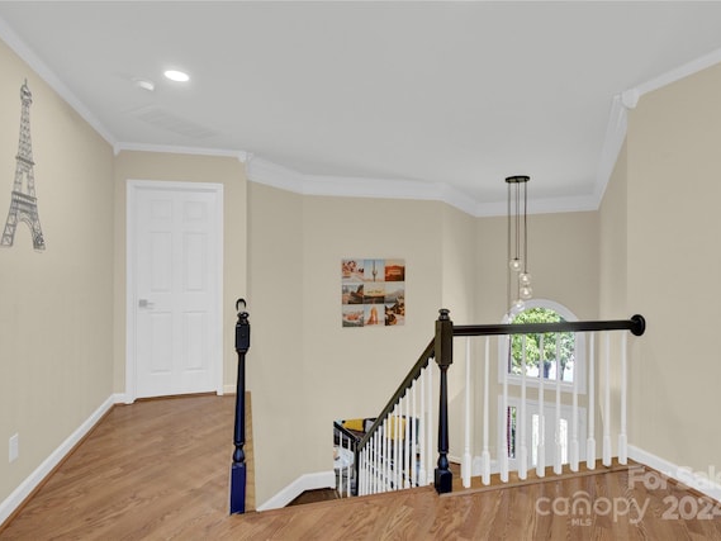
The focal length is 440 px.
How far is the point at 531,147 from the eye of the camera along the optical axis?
173 inches

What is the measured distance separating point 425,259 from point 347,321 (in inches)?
55.0

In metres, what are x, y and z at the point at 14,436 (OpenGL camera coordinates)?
(-1.87, -0.90, -2.34)

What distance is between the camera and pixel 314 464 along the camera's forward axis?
551 cm

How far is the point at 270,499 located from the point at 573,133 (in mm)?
4906

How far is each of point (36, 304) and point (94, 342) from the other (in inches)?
43.2

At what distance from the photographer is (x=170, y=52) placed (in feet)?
8.42

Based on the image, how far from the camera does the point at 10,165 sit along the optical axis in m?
2.33

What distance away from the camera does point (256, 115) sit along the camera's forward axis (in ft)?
11.7

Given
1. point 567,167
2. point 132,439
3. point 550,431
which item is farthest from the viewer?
point 550,431

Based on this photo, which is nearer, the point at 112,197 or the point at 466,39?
the point at 466,39

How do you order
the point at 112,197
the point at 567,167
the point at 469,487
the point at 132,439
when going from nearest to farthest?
the point at 469,487, the point at 132,439, the point at 112,197, the point at 567,167

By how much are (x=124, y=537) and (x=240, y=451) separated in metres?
0.64

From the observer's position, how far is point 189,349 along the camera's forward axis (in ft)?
14.3

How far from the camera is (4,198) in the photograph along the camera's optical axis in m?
2.27

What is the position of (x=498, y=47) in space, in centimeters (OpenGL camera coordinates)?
(79, 128, -251)

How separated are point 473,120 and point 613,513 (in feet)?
9.55

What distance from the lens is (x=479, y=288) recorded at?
742 centimetres

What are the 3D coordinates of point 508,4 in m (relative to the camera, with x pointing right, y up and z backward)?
(0.71, 1.28, -2.11)

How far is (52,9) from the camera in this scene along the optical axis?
2.15 metres

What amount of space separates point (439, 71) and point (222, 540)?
2912mm

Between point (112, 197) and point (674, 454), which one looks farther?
point (112, 197)

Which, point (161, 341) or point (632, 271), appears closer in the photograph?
point (632, 271)
